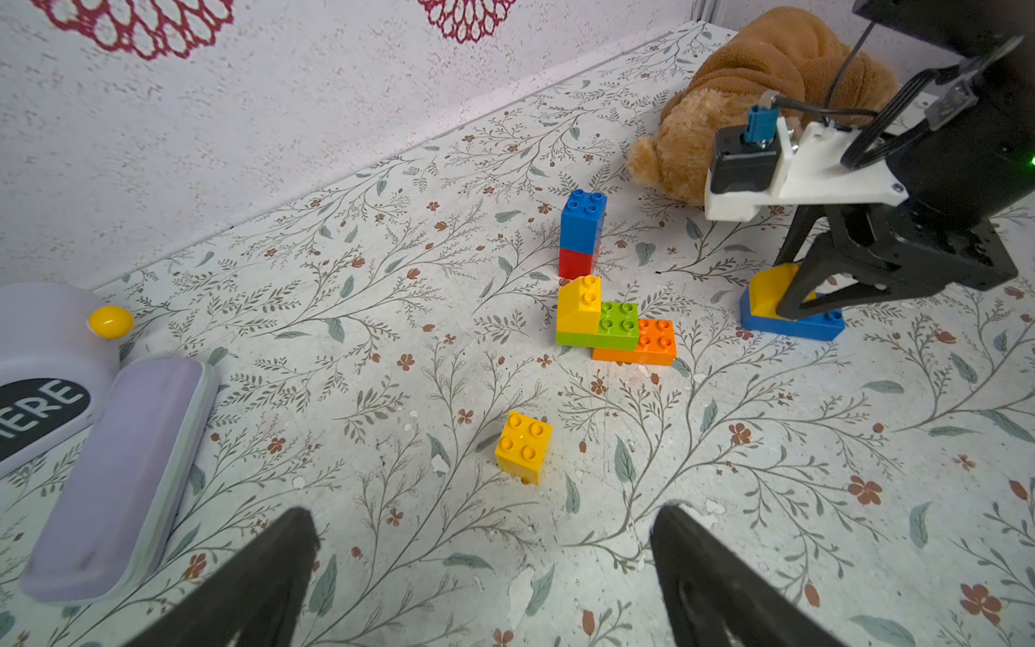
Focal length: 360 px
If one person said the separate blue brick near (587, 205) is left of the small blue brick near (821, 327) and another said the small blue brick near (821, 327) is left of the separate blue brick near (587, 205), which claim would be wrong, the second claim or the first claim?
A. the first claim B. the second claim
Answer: B.
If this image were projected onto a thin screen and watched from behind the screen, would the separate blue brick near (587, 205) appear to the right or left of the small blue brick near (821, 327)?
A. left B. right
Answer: B.
